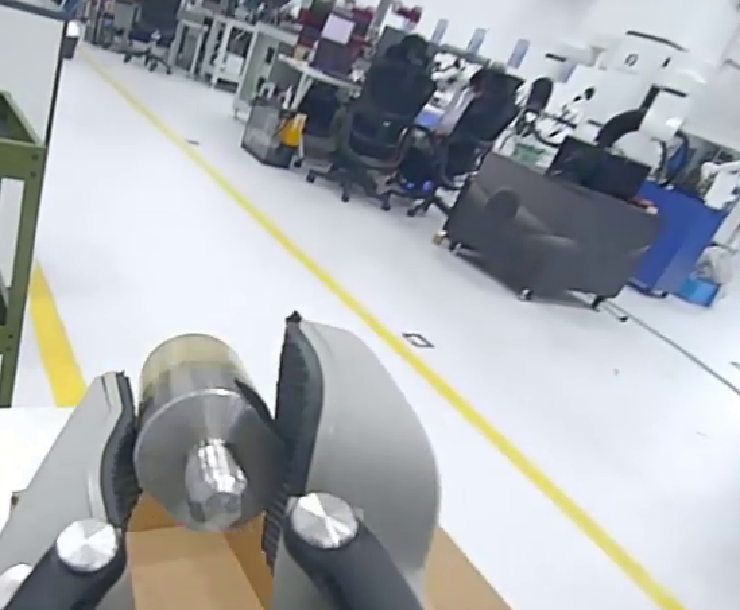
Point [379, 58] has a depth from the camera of 13.6 feet.
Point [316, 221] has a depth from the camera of 11.9 feet.
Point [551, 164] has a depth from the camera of 12.5 feet.
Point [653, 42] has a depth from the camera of 12.7 feet.
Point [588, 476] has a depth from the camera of 7.1 feet.
